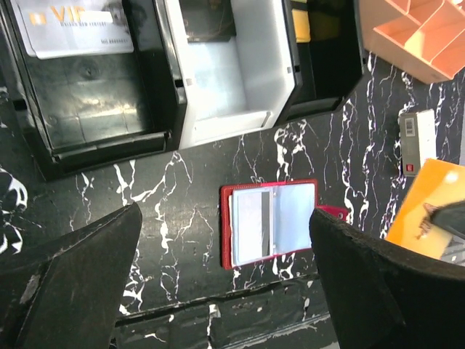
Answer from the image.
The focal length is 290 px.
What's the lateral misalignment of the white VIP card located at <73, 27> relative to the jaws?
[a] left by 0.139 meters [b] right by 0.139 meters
[a] left by 0.139 meters
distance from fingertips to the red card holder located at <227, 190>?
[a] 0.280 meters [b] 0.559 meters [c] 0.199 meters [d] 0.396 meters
[c] 0.199 meters
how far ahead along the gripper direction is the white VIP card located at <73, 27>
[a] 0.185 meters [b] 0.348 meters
[a] 0.185 meters
